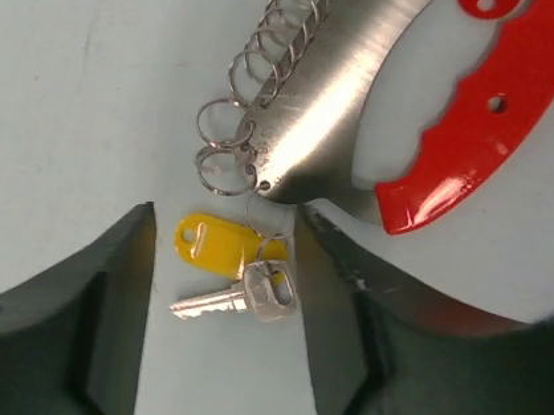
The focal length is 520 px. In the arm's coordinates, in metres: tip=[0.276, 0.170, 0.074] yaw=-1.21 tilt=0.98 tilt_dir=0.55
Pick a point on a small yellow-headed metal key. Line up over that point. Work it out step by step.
Small yellow-headed metal key: at (215, 244)
Spot straight below the gripper: (268, 211)
Gap right in the image ≈ -0.022 m
Gap up in the image ≈ -0.014 m
Image right, in the arm's axes = (cos(yaw), sin(yaw)) = (cos(-1.21), sin(-1.21)) = (0.353, -0.936)
Image up, in the arm's axes = (-sin(yaw), cos(yaw)) = (0.936, 0.353)
Move = gap right × image right + gap up × image up = -0.022 × (0.353, -0.936) + (-0.014) × (0.936, 0.353) = (-0.021, 0.016) m
Goal = tip + move = (0.276, 0.170) + (-0.021, 0.016) = (0.255, 0.186) m
Length of the move = √((-0.021)² + 0.016²) = 0.026 m
Already lined up (within 0.02 m)? 0.026 ≥ 0.02, so no
